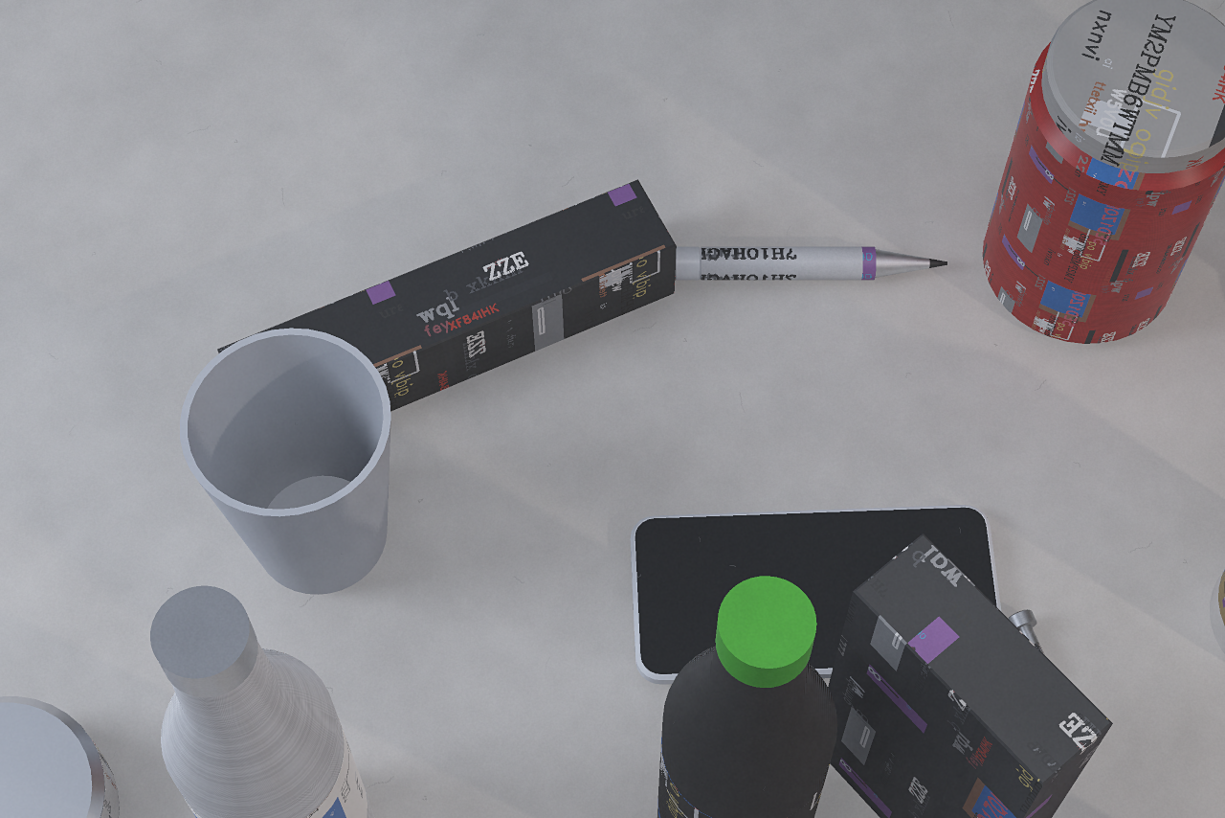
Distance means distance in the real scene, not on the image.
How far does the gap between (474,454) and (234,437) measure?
0.374 ft

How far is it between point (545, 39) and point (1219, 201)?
1.085 feet

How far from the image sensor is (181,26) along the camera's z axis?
3.350ft

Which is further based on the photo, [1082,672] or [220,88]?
[220,88]

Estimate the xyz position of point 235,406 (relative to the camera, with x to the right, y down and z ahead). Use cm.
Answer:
(-15.2, -0.1, 83.8)

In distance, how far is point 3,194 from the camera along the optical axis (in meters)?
0.976

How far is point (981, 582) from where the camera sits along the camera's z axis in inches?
34.46

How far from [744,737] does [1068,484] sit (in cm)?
28.9

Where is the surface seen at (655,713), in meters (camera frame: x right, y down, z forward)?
(0.018, 0.126, 0.858)

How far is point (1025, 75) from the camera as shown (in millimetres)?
1006

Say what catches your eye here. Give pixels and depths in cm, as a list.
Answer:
- jar (1110,169): 82.0 cm
- cup (295,453): 88.6 cm

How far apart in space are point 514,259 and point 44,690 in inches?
10.62

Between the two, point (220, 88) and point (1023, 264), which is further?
point (220, 88)

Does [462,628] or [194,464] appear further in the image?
[462,628]

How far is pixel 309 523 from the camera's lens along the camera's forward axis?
31.28 inches

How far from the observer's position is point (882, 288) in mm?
951

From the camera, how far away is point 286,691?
2.238 feet

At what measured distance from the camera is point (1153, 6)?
83.7 centimetres
